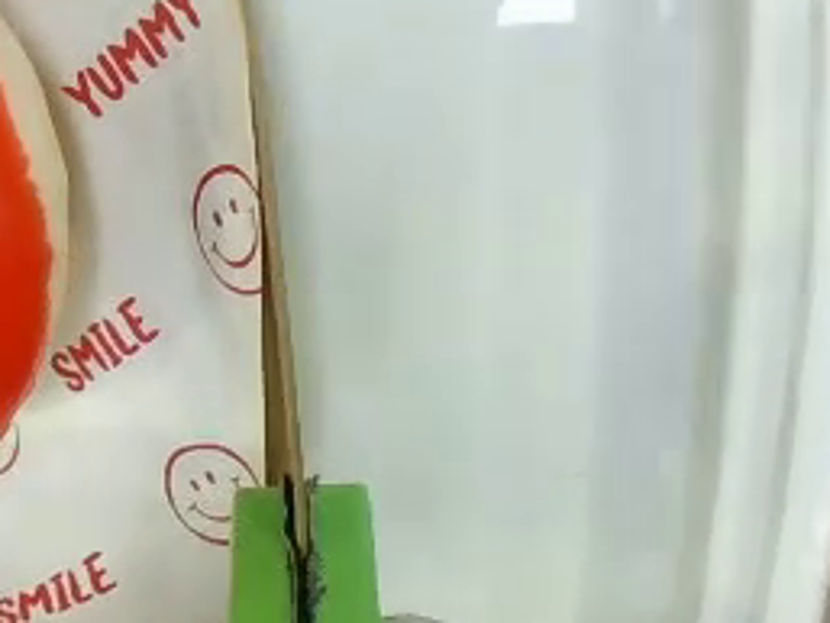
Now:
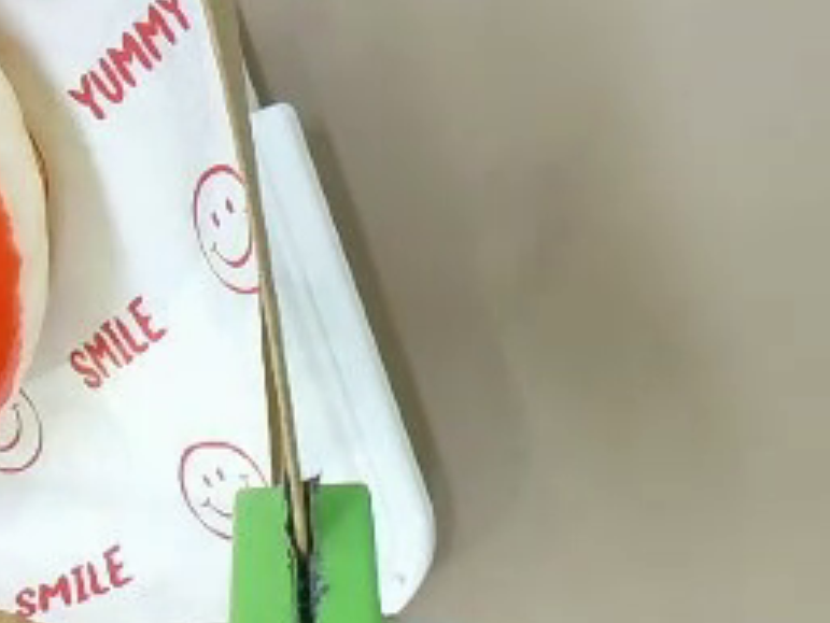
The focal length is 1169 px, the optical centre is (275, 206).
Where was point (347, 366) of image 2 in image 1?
[767, 588]
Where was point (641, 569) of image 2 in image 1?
out of view
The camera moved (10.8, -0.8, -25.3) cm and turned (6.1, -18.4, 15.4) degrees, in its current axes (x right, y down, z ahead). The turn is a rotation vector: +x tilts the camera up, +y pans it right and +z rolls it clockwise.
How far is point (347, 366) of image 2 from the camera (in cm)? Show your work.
In image 1: (767, 588)
Lens distortion: too large to triangulate
Depth by eye ≈ 36.9 cm
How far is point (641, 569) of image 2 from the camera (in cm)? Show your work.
In image 1: out of view, so can't triangulate
Depth by eye ≈ 36.6 cm
